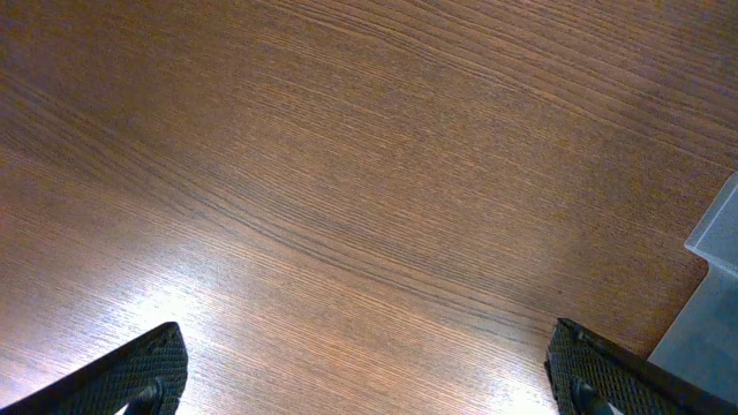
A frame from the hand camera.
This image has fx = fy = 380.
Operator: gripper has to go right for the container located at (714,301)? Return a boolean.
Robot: true
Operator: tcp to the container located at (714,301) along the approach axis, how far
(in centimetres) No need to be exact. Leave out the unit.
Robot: 13
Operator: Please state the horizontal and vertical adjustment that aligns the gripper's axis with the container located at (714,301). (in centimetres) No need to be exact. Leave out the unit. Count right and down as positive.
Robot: [24, 10]
